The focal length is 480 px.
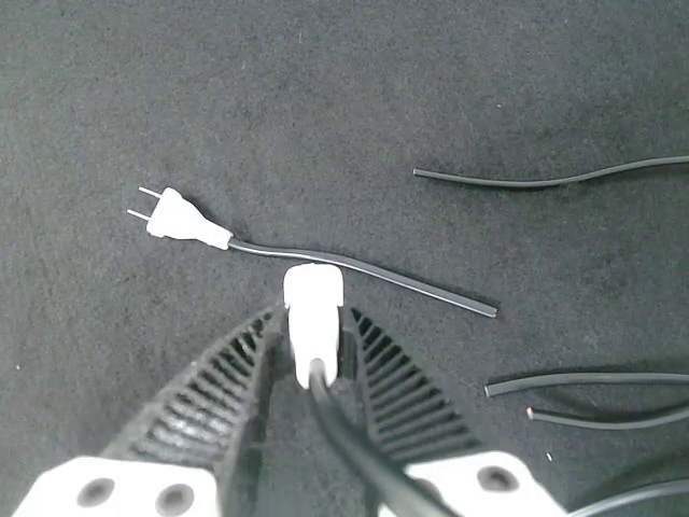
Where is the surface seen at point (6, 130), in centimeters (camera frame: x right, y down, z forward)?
(-19.8, -7.3, 27.5)

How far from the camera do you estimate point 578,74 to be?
0.212 meters

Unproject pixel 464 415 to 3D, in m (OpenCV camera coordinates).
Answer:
(0.021, 0.030, 0.094)

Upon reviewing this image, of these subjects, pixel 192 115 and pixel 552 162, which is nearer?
pixel 552 162

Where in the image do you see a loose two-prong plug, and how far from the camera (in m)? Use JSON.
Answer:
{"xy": [177, 218], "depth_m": 0.241}

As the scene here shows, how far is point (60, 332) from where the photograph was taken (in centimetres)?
25.5

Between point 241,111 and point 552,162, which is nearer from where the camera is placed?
point 552,162

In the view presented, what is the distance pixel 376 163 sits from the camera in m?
0.227

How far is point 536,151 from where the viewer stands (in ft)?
0.695

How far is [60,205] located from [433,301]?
20.4 cm

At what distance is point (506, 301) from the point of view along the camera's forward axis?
0.209 meters

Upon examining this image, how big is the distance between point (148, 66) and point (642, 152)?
0.243 metres

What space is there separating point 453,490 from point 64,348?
242 mm

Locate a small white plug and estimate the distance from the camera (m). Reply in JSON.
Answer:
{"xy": [312, 296], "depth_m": 0.130}

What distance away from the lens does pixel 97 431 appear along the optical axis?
24.4 cm

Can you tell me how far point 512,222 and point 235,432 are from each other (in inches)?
6.29

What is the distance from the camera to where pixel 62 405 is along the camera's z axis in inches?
9.83

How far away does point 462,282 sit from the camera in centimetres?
21.3
